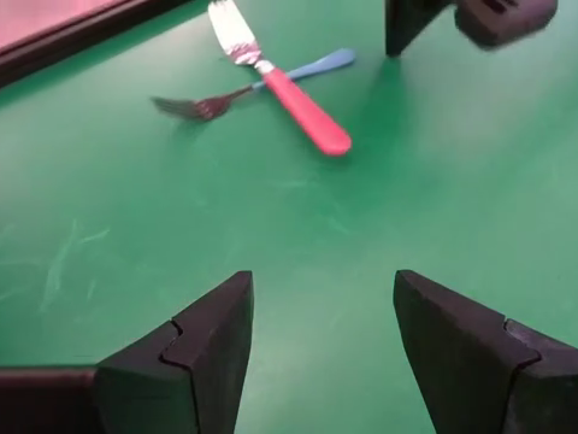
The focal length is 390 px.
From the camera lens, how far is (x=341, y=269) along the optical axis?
0.739 ft

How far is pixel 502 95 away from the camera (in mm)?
318

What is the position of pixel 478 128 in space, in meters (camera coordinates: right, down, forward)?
(0.144, -0.067, 0.295)

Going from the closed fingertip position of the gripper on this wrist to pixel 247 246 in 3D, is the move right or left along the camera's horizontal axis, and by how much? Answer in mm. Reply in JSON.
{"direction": "left", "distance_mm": 35}

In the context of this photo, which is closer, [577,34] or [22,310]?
[22,310]

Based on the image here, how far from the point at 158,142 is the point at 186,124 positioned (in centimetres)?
2.5

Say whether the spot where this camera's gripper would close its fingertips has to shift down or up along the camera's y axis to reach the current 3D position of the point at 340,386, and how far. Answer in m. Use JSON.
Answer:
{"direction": "down", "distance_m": 0.063}

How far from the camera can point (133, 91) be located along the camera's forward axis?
0.307 metres

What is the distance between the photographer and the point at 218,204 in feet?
0.815

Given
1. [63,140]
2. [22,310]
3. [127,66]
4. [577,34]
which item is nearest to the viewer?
[22,310]

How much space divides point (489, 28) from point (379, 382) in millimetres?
205

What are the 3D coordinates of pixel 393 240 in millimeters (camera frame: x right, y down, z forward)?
(63, 14, 237)

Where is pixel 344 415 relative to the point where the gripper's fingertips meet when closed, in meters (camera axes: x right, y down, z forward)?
(0.016, 0.073, 0.073)

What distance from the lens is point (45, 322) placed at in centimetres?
20.3

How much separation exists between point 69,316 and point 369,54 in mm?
304

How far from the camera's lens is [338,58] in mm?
334

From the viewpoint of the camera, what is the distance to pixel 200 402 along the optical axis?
62 millimetres

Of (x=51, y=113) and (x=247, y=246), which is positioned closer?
(x=247, y=246)

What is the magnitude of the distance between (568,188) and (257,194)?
212 mm

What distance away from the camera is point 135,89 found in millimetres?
308

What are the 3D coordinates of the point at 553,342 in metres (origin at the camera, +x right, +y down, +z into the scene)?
(0.045, 0.022, 0.066)

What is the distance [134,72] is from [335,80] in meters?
0.165

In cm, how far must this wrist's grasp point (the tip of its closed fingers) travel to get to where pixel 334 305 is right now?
10.8

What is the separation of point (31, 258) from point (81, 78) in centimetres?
16.4

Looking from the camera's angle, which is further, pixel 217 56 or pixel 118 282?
pixel 217 56

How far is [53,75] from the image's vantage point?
31.6cm

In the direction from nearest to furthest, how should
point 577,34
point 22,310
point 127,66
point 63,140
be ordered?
point 22,310 < point 63,140 < point 127,66 < point 577,34
